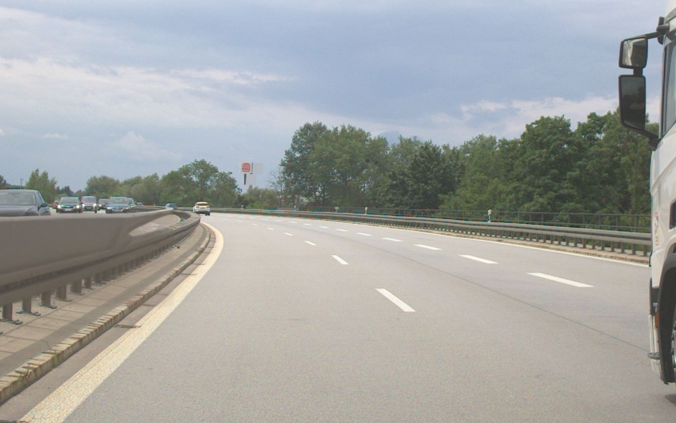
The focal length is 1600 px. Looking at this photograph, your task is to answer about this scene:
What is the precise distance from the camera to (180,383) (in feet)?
43.5

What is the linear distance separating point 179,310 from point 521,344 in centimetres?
636

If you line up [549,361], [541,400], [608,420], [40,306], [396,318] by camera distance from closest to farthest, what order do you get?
[608,420], [541,400], [549,361], [40,306], [396,318]

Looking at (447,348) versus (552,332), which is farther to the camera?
(552,332)

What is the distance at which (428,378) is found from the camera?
45.1 ft

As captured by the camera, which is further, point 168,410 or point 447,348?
point 447,348

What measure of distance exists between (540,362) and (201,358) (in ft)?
10.7

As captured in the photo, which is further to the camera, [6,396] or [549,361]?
[549,361]

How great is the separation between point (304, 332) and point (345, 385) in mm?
5113

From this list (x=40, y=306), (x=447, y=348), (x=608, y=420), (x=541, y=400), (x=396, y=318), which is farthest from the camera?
(x=396, y=318)

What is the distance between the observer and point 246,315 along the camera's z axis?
2103cm

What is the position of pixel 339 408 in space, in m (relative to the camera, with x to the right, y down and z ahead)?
(0.01, 1.44, 11.72)

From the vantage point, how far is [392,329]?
62.3 ft

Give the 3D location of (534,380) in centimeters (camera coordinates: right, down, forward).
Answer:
(168, 144, 1366)

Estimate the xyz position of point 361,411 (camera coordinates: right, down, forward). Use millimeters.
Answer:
(175, 1437, 11548)

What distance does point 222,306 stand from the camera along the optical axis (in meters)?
23.2

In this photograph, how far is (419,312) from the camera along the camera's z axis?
21770 millimetres

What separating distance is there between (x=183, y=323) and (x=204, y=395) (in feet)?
24.4

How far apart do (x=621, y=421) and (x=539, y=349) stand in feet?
17.5

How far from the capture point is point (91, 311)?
19.4 m

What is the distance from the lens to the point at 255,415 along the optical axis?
1130 centimetres

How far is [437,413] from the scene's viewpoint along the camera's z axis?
11.5 metres

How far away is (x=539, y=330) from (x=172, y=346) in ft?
15.4
